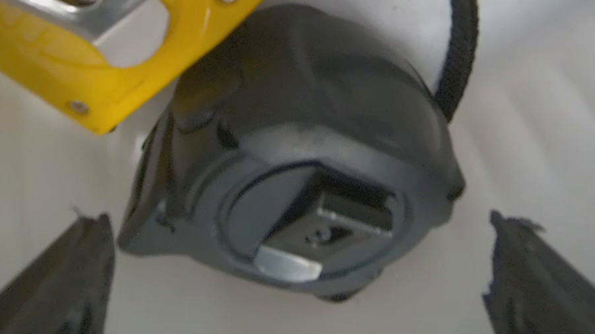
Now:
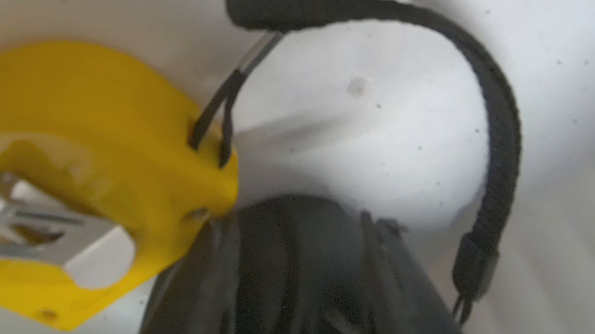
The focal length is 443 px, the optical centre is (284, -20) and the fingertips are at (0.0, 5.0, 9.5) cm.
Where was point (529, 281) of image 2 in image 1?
[517, 125]
